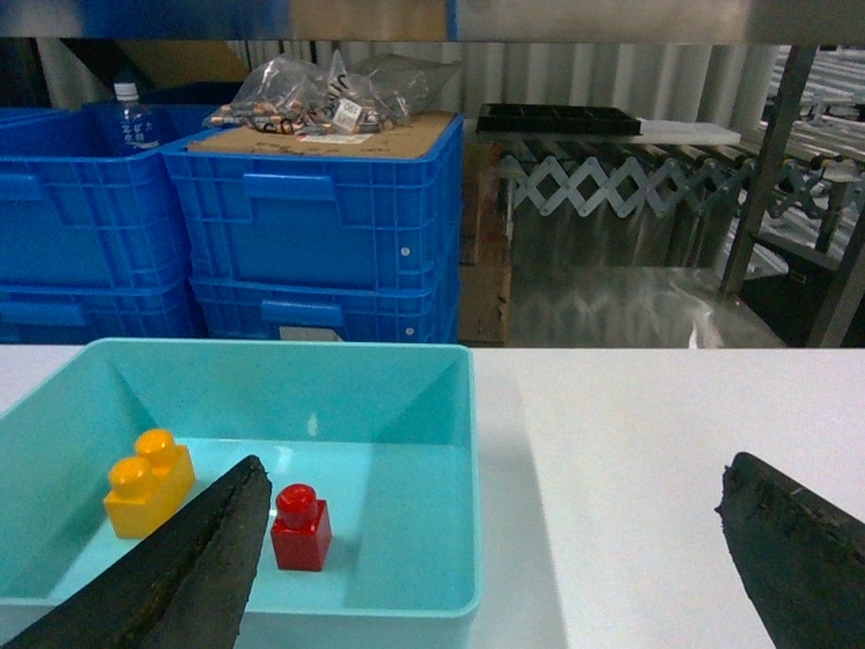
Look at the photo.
How far are the pincers' tips from the red block at (300, 529)?
Answer:
28.9 centimetres.
